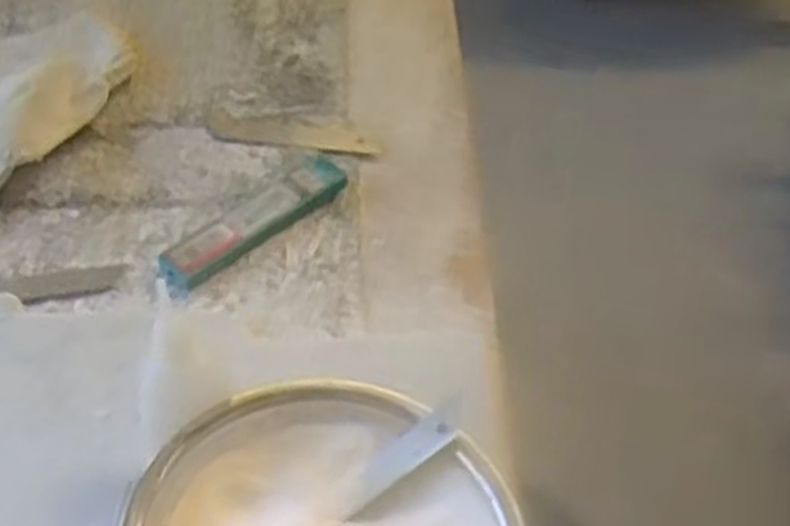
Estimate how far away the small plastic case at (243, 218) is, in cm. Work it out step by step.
Opposite edges: (164, 277), (338, 166)
True span ≈ 11.1 cm
Span in pixels = √((338 − 164)² + (277 − 166)²) = 206 px
Focal length ≈ 1030 px
Distance from the camera = focal length × true span / span in pixels = 1030 × 11.1 / 206 = 55.5 cm
